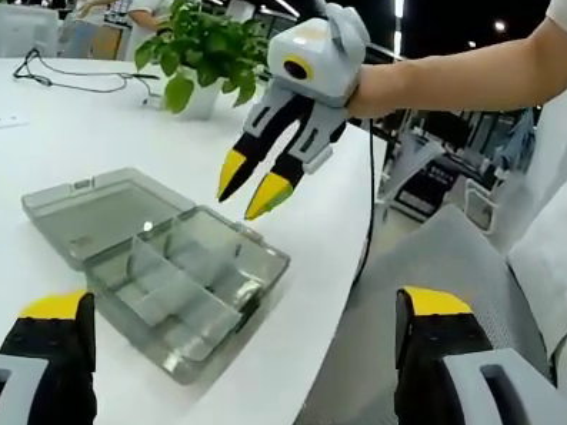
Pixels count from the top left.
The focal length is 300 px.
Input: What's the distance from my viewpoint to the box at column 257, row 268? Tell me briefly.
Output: Around 31.1 cm.
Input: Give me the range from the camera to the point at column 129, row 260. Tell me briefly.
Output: Close to 23.8 cm.
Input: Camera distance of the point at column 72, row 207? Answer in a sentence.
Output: It's about 25.0 cm away.
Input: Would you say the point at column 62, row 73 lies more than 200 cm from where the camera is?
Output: no
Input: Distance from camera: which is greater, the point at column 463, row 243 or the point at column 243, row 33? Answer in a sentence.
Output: The point at column 243, row 33 is the farther one.
